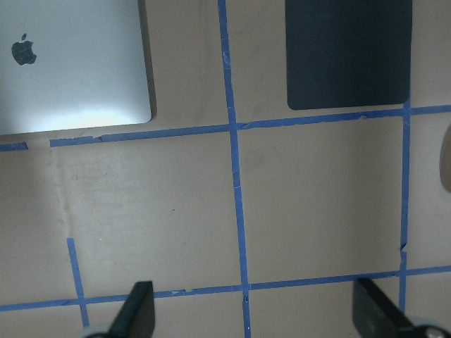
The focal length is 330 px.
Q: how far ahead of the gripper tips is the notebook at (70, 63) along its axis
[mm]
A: Around 280 millimetres
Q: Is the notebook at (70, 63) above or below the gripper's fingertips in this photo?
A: Above
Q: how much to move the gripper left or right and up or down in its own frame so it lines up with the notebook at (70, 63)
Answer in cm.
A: 21.4 centimetres to the left and 16.3 centimetres up
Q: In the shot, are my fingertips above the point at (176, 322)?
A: Yes
